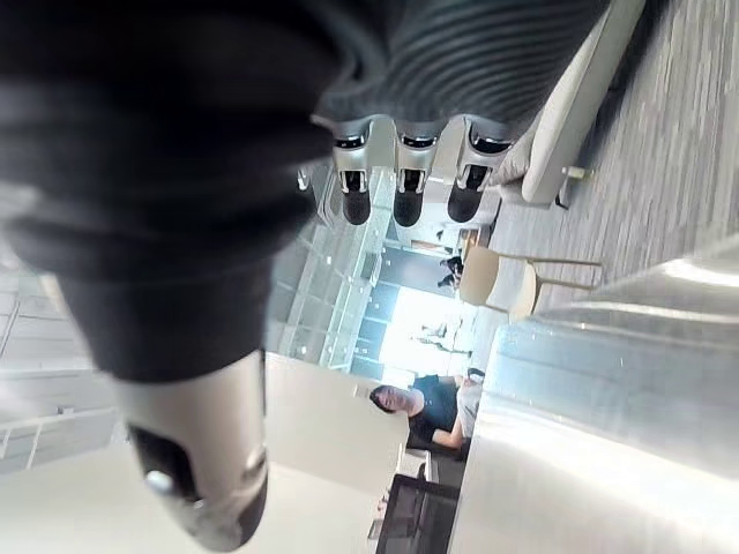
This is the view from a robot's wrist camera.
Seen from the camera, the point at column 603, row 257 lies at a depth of 160.6 cm.
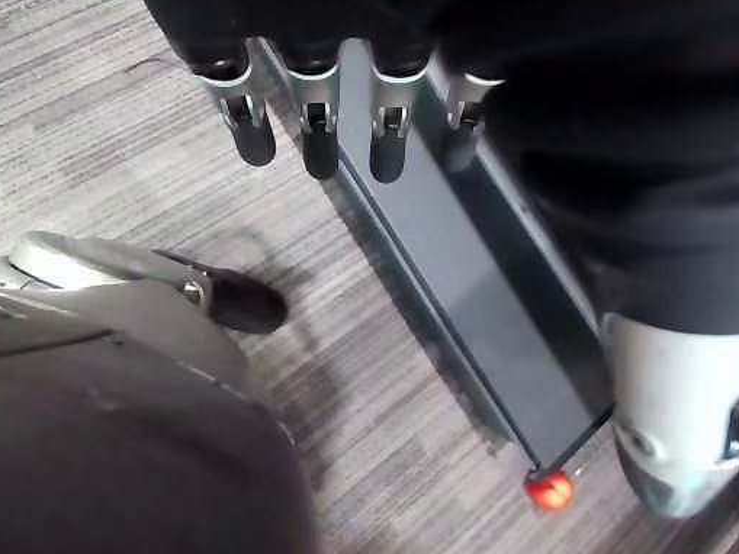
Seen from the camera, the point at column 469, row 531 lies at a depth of 64.6 cm.
